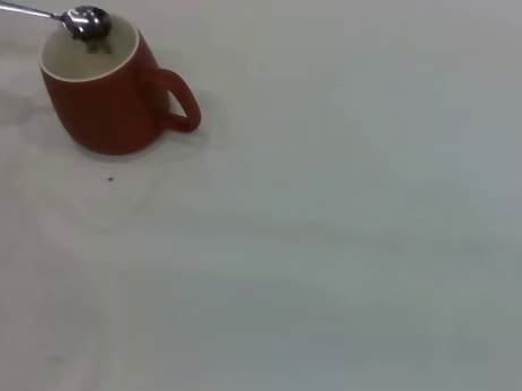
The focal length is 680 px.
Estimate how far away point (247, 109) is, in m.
0.628
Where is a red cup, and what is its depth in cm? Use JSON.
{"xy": [112, 101], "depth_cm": 54.1}
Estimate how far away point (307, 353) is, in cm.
50.8
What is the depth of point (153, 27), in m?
0.685
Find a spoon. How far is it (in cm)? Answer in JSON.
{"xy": [87, 23], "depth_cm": 53.8}
